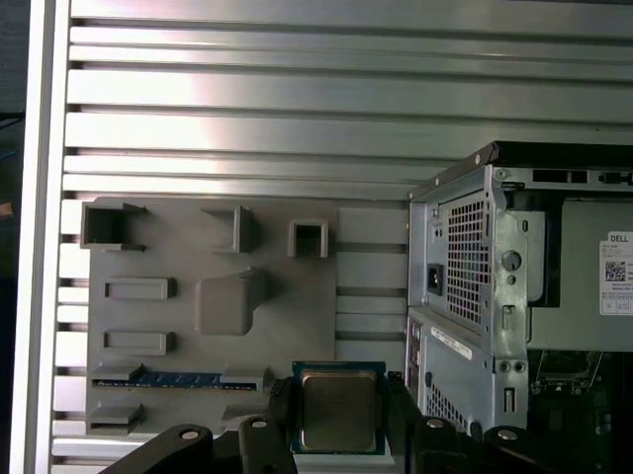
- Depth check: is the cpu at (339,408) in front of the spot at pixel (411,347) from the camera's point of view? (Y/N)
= Y
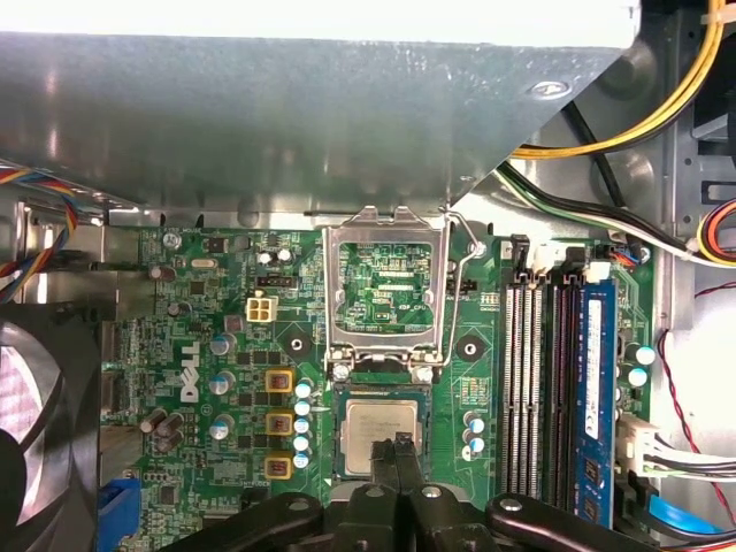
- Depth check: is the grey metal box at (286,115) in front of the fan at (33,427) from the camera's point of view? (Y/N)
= Y
